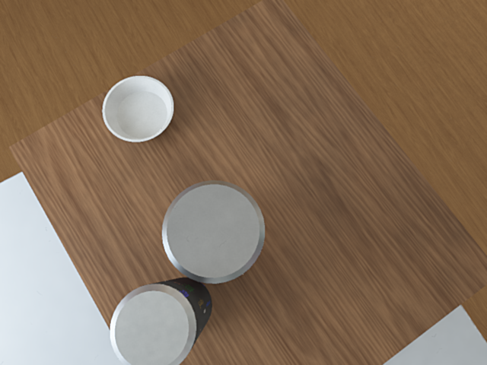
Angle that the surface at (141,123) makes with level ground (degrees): 0
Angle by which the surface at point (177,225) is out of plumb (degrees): 90
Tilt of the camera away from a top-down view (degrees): 13
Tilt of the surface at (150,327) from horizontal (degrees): 0
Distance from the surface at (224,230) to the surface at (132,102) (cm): 20.9
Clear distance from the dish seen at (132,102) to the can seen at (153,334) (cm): 13.9
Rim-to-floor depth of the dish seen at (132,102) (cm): 1.6
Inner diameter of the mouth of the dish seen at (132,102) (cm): 6.8
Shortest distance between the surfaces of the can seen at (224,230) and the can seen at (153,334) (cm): 0.8
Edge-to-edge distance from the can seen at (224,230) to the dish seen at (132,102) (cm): 8.5
